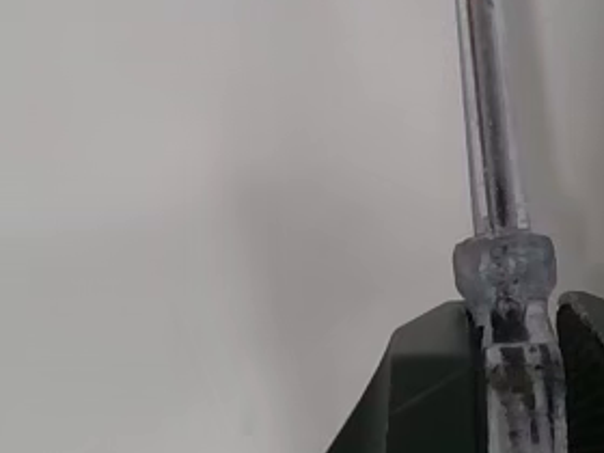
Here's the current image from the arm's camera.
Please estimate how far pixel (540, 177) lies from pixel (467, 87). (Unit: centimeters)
1.8 centimeters
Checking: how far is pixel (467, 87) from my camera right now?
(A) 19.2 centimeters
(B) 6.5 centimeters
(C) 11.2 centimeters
(C) 11.2 centimeters
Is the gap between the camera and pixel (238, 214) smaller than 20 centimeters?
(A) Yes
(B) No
(A) Yes
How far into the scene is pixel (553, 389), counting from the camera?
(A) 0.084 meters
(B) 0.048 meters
(A) 0.084 meters
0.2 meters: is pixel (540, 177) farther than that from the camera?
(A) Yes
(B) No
(B) No
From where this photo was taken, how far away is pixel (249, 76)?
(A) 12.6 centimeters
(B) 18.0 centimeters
(A) 12.6 centimeters
